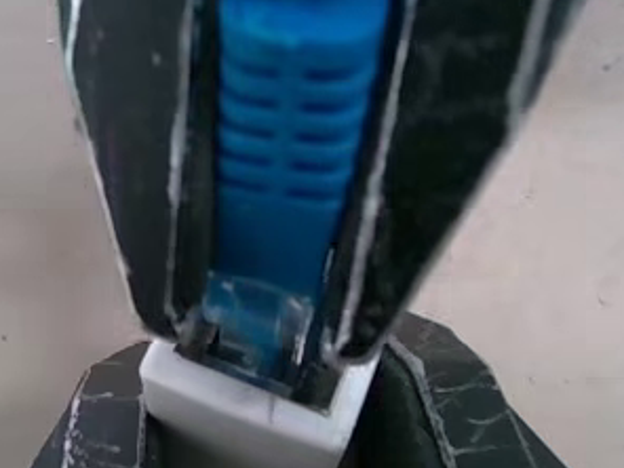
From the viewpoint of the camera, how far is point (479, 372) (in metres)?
0.08

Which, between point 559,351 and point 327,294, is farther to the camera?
point 559,351

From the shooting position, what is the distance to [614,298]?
10.8cm

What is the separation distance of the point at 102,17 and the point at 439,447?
42 millimetres

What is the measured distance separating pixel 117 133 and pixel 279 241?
1.5 cm

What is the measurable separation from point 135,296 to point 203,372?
0.01 metres

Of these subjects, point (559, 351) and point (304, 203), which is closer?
point (304, 203)

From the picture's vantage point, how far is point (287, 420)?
0.07m

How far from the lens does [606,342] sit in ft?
0.34

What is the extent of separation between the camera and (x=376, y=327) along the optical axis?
62mm

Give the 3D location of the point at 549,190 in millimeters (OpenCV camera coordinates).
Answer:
(31, -5, 117)

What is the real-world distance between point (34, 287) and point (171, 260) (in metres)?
0.05

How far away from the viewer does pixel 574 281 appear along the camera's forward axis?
4.31 inches

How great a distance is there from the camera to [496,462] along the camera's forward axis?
6.7 centimetres

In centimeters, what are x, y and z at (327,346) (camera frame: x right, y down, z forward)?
(0.1, 0.9, 6.5)

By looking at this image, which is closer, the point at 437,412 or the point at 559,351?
the point at 437,412

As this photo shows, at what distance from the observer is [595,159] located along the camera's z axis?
0.12 m

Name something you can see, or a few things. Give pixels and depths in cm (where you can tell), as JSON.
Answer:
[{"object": "blue cable", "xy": [296, 36]}, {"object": "white coupler", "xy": [247, 445], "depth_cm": 7.5}]
